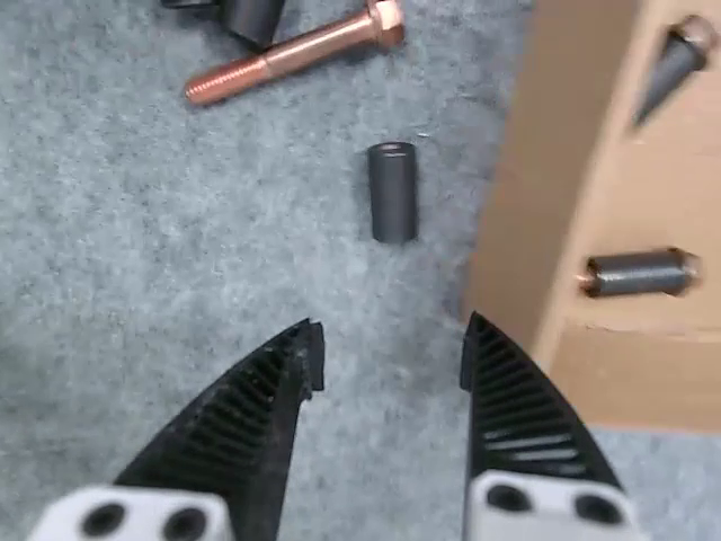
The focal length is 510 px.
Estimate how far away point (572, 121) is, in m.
0.14
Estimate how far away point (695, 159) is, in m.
0.21
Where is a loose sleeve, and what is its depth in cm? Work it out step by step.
Pixel: (393, 192)
Edge pixels: (390, 142), (397, 244)
Apparent size = √((397 − 390)² + (244 − 142)²) = 102 px
Physical size ≈ 3.8 cm
Depth = focal length × physical size / apparent size = 510 × 3.8 / 102 = 19.0 cm
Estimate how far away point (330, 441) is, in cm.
25.7
